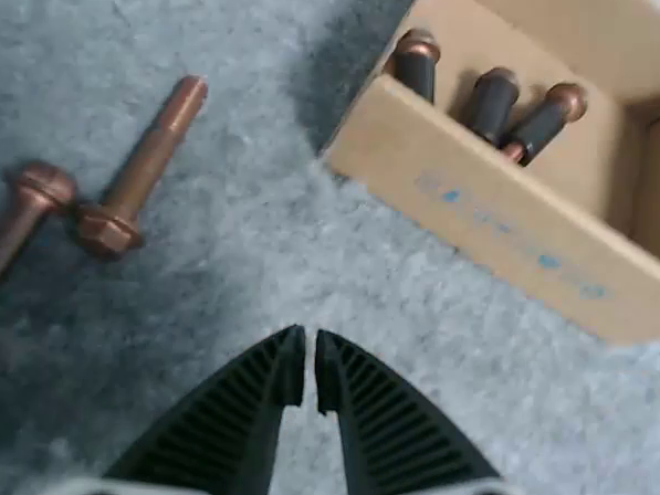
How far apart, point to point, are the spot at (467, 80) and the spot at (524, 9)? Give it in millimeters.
58 mm.
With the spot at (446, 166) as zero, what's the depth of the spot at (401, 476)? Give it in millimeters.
-80 mm.
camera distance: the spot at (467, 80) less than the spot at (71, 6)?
No.
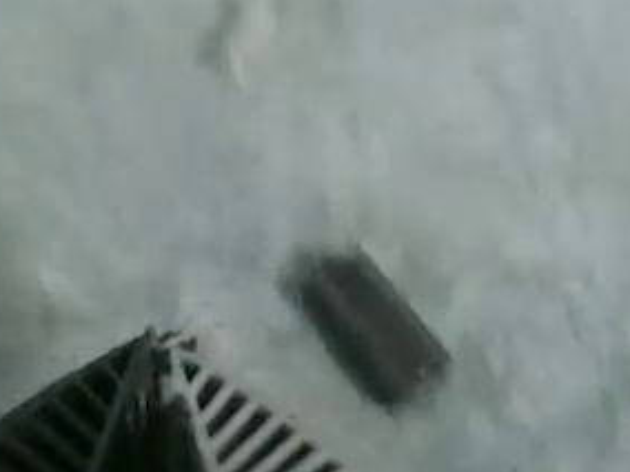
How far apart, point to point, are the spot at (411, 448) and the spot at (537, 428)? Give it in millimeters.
28 mm.
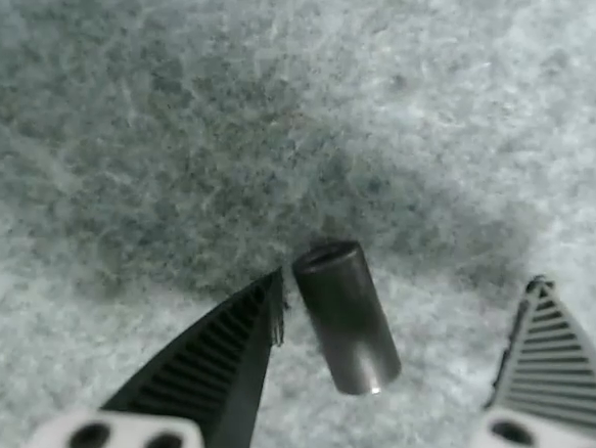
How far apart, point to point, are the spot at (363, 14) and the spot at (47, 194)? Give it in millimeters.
90 mm.
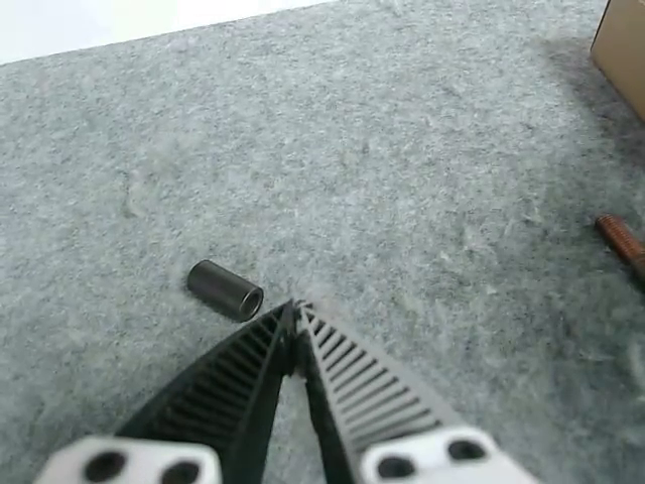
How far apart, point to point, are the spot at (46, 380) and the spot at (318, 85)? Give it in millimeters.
245 mm.
